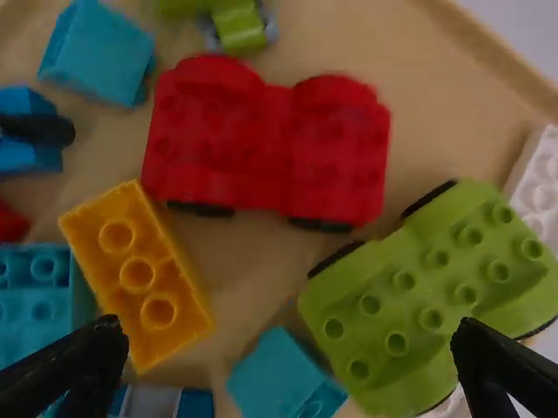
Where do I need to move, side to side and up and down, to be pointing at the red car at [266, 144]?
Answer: It needs 0.8 centimeters left and 3.8 centimeters up.
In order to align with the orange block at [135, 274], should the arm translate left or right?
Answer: The orange block at [135, 274]? left.
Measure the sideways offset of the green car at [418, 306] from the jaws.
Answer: 4.8 centimeters right.
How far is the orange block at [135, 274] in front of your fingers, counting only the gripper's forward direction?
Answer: That'd be 3.4 centimeters.
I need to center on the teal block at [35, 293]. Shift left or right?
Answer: Easy: left.
